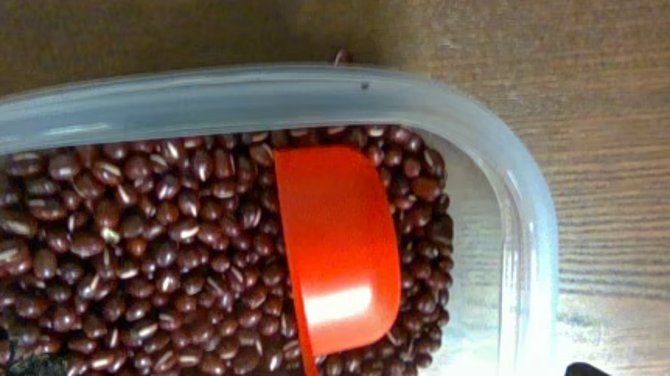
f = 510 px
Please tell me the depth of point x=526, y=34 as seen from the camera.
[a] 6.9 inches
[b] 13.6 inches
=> [a]
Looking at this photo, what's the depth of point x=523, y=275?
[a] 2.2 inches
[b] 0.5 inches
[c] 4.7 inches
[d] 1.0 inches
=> [c]
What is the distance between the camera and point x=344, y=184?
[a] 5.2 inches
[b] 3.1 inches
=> [a]
